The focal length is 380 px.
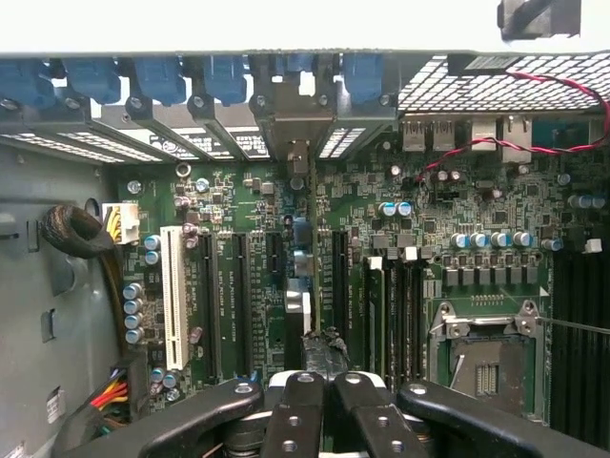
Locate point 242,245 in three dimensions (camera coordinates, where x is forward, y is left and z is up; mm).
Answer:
(231, 38, -8)

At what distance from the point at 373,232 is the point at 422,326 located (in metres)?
0.068

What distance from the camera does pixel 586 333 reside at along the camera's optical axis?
0.801 ft

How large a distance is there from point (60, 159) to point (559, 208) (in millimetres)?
292

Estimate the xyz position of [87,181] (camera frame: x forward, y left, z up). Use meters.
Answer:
(0.208, 0.122, 0.029)

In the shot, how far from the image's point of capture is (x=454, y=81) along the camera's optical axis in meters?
0.150

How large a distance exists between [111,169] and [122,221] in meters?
0.039

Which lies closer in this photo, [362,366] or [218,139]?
[218,139]

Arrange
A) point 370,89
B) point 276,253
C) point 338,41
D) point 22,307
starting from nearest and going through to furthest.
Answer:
point 338,41, point 370,89, point 22,307, point 276,253

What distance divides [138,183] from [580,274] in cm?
28.7

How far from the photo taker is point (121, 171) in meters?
0.228

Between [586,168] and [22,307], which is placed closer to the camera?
[22,307]

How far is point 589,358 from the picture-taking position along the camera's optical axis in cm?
24.5

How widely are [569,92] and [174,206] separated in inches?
8.46

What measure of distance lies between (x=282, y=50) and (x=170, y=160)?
6.22 inches

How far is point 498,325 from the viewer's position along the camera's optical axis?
0.241m

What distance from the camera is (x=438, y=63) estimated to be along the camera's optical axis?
0.423 feet

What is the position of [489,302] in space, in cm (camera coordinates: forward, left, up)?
(24.2, -12.0, -4.5)

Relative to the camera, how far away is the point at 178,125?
0.464ft

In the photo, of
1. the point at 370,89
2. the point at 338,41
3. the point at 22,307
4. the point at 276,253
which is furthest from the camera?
the point at 276,253

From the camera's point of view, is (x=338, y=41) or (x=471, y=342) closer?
(x=338, y=41)

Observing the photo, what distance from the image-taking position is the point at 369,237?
0.777 feet

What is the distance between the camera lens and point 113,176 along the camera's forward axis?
0.749 feet
